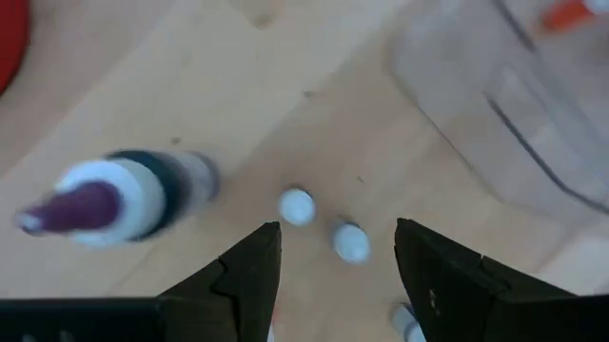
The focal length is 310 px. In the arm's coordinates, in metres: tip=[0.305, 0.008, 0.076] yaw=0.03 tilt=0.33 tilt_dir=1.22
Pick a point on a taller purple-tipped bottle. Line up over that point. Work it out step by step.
Taller purple-tipped bottle: pixel (113, 194)
Going straight down, the gripper lands at: (309, 202)
Offset right in the picture ≈ -0.073 m
Offset up in the picture ≈ 0.013 m
Picture right, in the arm's axes = (cos(yaw), sin(yaw)) = (cos(0.03), sin(0.03)) = (1.000, 0.030)
Picture up, in the arm's axes = (-sin(yaw), cos(yaw)) = (-0.030, 1.000)
Move = offset right × picture right + offset up × picture up = -0.073 × (1.000, 0.030) + 0.013 × (-0.030, 1.000) = (-0.073, 0.011) m
Goal = tip + move = (0.305, 0.008) + (-0.073, 0.011) = (0.232, 0.019) m
Distance to move = √((-0.073)² + 0.011²) = 0.074 m
Lined up to begin with (within 0.02 m)? 0.074 ≥ 0.02, so no
